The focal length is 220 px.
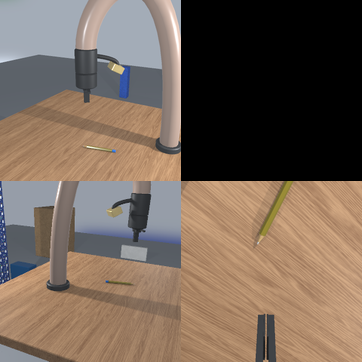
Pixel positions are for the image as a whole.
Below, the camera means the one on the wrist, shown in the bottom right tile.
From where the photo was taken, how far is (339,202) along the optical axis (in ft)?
0.91

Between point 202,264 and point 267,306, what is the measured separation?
12.1cm

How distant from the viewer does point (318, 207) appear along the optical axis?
0.28 metres

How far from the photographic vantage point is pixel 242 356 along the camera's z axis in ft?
1.31

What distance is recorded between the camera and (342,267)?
12.60 inches

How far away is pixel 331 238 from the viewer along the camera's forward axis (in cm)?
29.8

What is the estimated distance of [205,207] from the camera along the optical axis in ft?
0.89

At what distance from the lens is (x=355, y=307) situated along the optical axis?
1.166 feet

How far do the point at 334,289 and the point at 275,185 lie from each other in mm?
179

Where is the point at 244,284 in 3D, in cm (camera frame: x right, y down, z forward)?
(-4.1, 2.0, 32.8)

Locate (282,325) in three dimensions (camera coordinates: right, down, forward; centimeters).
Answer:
(1.8, 9.0, 36.8)

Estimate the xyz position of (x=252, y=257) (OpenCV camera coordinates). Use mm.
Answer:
(-27, -20, 308)

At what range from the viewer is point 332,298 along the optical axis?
34.5 centimetres

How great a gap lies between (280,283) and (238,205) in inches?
5.12

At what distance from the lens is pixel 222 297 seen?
33.8 cm
